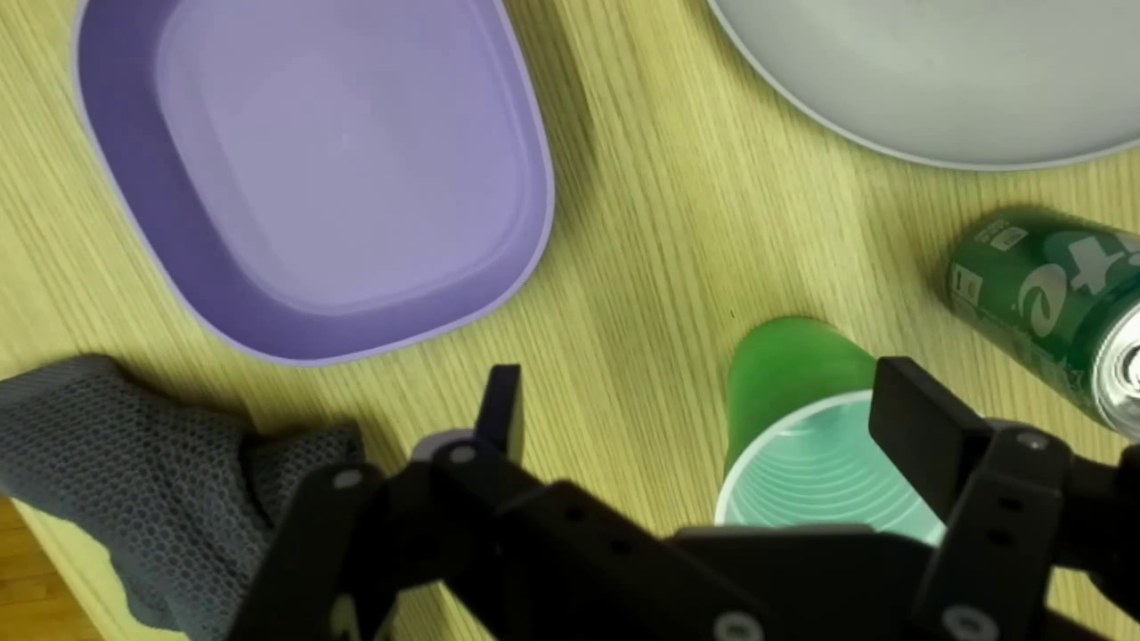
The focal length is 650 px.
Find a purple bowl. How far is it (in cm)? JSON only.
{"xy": [347, 160], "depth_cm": 28.9}
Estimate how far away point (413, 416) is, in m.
0.32
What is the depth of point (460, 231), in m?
0.29
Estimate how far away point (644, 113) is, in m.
0.27
